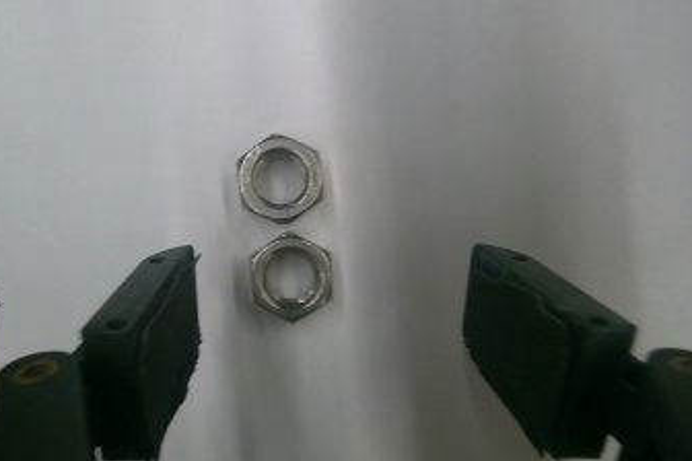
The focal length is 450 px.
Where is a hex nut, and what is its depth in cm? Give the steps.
Position in the image: (291, 309)
Endpoints: (292, 233), (292, 322)
Size in the image = 322 - 233 = 89 px
Physical size: about 2.4 cm
Distance = focal length * physical size / size in the image = 450 * 2.4 / 89 = 12.1 cm
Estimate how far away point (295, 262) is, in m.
0.12
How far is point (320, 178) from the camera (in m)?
0.12
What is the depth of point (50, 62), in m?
0.12
